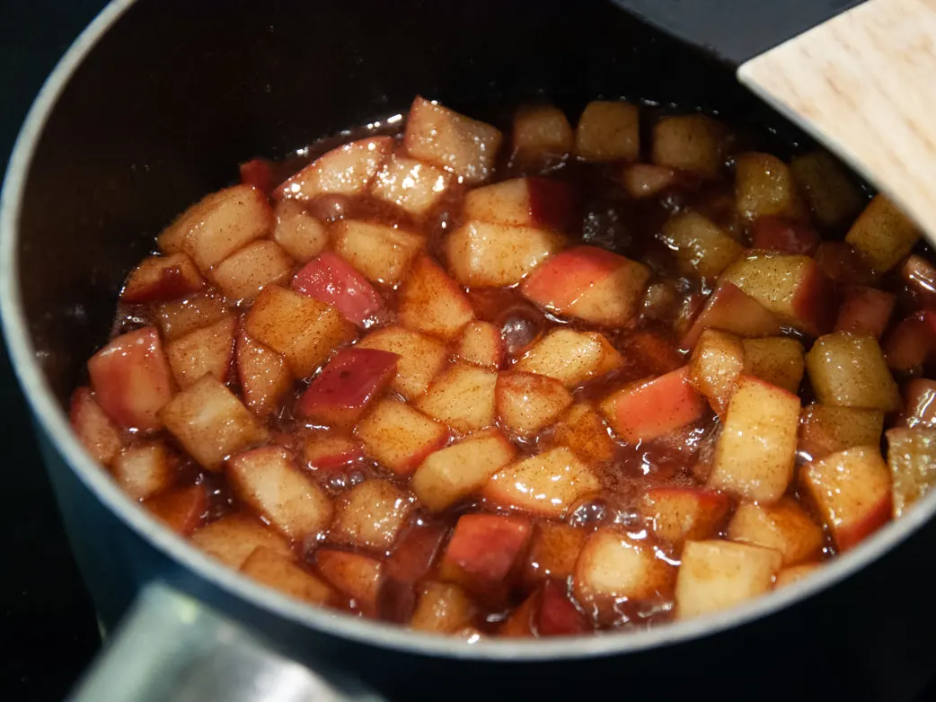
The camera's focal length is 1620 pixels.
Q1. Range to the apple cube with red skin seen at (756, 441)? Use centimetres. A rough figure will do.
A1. 29 cm

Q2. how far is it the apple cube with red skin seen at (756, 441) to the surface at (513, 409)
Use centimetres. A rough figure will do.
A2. 5 cm

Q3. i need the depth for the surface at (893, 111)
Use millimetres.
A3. 260 mm

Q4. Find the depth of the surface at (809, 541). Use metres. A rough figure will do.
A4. 0.28 m

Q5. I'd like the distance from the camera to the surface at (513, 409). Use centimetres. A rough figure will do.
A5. 30 cm

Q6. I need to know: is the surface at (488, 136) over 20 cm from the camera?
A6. yep

